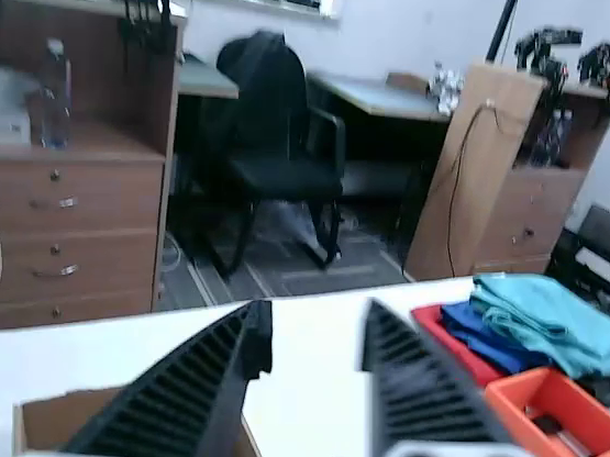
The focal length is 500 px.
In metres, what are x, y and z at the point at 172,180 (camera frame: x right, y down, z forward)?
(-0.557, -0.200, 2.067)

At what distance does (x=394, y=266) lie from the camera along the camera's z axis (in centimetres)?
207.3

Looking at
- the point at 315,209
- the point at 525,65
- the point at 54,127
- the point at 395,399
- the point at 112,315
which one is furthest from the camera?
the point at 315,209

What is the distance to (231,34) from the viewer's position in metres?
2.013

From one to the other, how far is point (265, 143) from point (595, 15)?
6.246 ft

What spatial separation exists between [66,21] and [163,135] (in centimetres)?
34.7

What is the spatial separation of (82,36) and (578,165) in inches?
72.62

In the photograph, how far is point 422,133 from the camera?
2.601m

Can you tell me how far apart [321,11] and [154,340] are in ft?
6.447

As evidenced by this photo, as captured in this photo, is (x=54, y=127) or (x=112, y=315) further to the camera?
(x=112, y=315)

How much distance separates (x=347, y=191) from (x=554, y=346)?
2072 mm

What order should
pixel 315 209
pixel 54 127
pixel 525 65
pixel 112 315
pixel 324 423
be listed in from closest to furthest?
pixel 324 423
pixel 54 127
pixel 112 315
pixel 525 65
pixel 315 209

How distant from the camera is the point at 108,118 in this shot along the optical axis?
4.387 feet

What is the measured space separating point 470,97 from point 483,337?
1.450m

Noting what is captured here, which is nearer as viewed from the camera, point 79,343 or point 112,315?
point 79,343

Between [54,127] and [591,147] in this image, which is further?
[591,147]

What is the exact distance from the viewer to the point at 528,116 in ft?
5.298

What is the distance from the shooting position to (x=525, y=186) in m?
1.795

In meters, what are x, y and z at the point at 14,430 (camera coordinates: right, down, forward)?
(-0.193, 0.134, 0.327)

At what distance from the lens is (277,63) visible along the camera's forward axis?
1929mm

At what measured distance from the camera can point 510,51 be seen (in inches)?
103.92

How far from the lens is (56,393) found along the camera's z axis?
421mm

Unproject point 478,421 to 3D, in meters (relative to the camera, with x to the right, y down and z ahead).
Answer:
(0.029, 0.033, 0.084)
